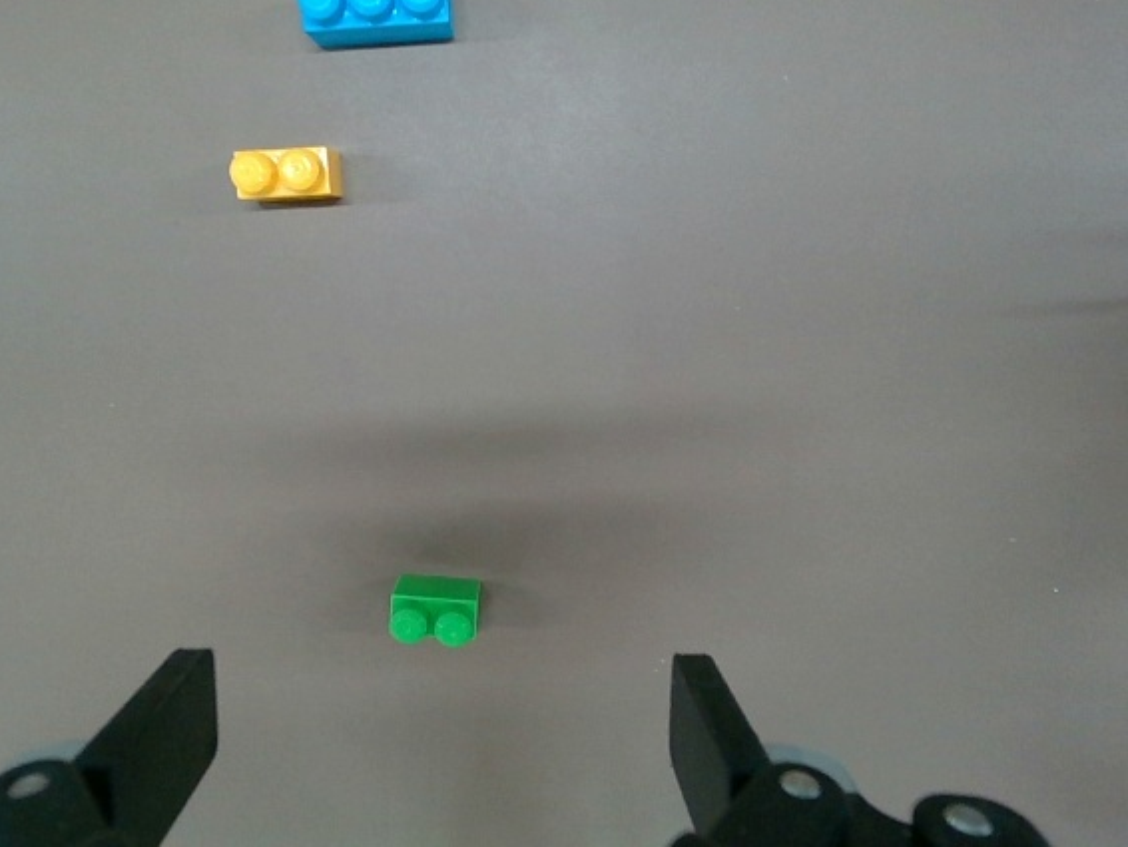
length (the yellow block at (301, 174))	6.9 cm
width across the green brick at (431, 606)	4.4 cm
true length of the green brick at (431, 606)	6.3 cm
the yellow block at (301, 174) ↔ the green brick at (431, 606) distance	31.1 cm
